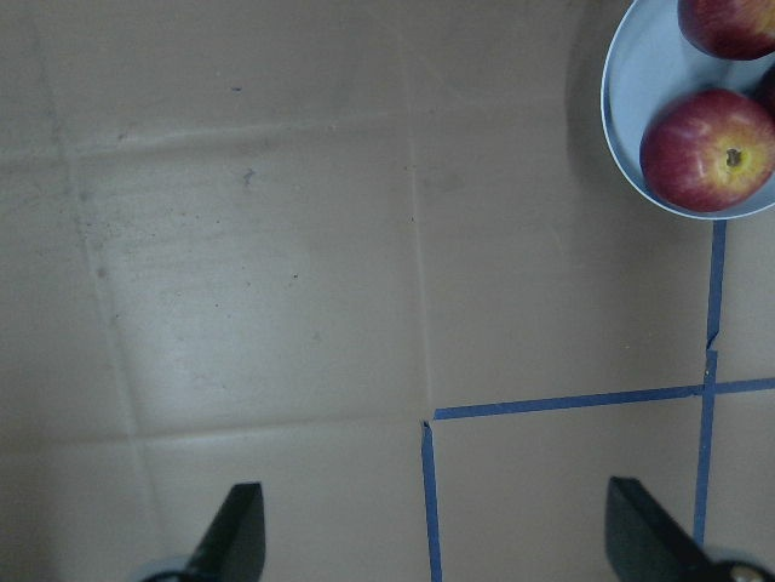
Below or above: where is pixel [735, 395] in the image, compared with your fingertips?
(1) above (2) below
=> (1)
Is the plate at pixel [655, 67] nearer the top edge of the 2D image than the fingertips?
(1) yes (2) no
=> (1)
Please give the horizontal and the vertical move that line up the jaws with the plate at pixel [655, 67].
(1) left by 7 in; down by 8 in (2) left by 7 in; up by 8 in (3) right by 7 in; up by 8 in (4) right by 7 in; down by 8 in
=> (3)
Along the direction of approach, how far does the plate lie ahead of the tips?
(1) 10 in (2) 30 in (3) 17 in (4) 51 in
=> (1)
